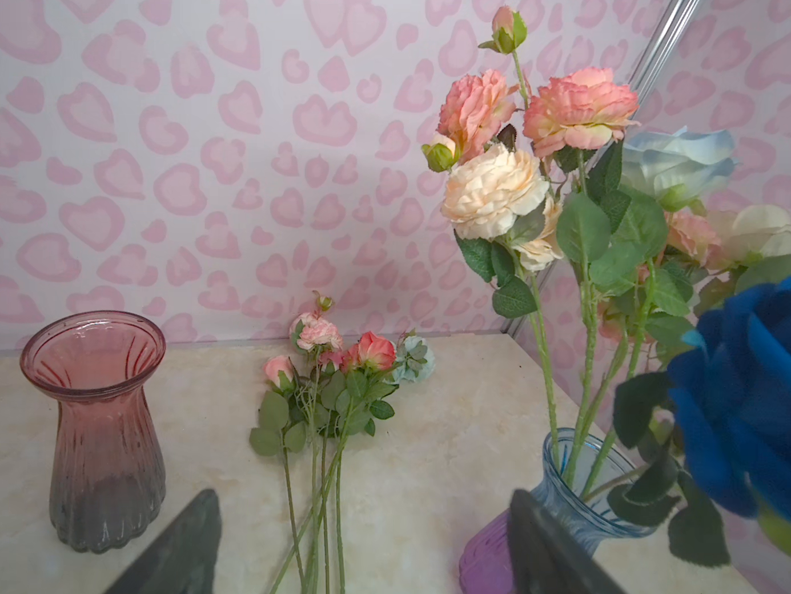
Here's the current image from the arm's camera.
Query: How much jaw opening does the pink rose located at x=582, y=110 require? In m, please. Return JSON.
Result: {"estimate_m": 0.051}
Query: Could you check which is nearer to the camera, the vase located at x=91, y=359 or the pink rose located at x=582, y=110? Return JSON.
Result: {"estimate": "pink rose"}
